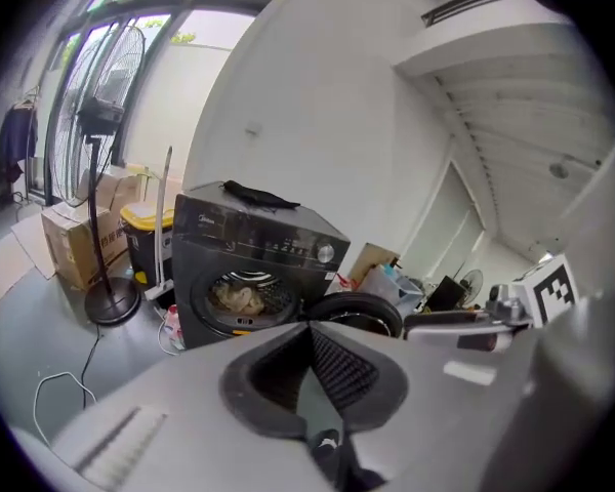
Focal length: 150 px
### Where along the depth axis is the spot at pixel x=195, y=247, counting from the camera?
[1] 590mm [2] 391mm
[2]

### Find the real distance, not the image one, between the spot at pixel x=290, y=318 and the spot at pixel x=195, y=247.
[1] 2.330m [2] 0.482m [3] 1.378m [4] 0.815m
[2]

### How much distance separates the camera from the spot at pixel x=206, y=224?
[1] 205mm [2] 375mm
[2]

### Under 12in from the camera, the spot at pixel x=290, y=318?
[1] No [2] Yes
[1]

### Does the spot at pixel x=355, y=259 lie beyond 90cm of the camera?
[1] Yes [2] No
[1]

